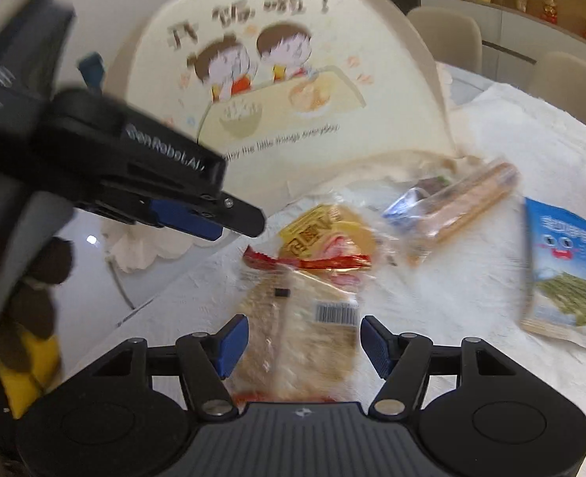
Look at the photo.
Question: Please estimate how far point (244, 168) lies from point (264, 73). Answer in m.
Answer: around 0.093 m

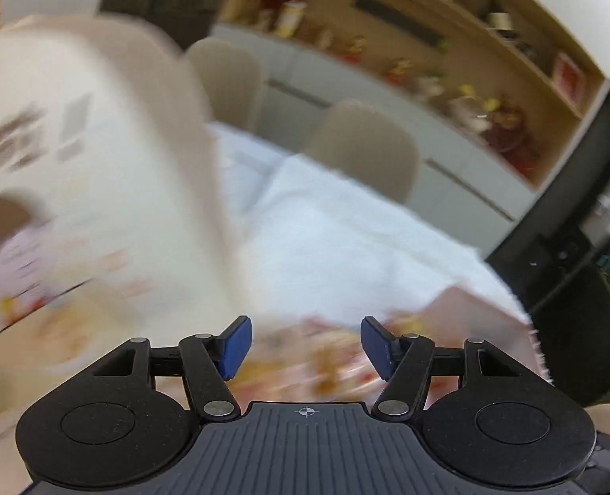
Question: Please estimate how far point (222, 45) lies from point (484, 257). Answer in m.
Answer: around 1.512 m

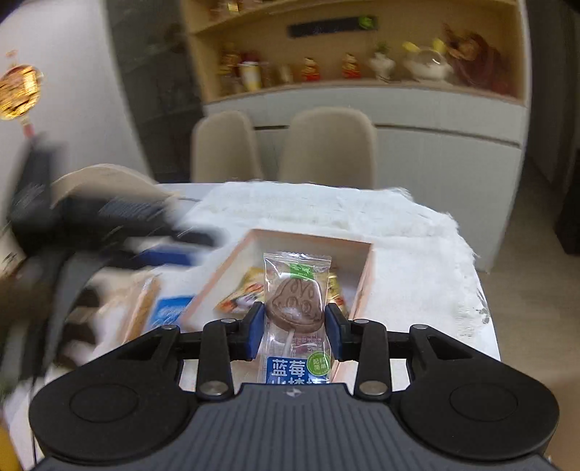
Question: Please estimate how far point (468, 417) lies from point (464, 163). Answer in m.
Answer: around 1.232 m

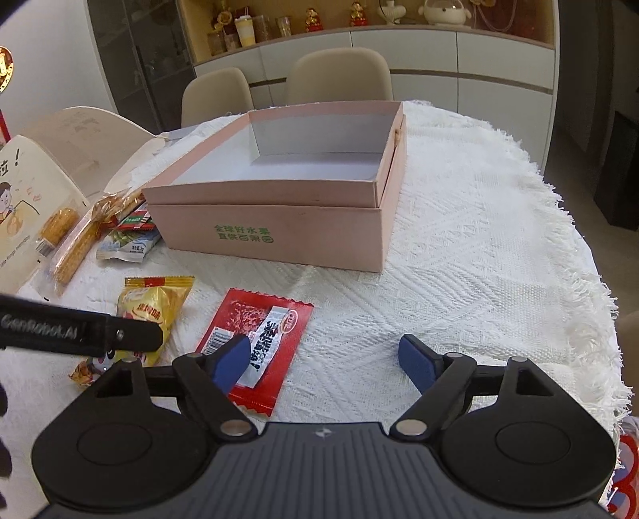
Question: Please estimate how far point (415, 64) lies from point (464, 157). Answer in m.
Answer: around 0.911 m

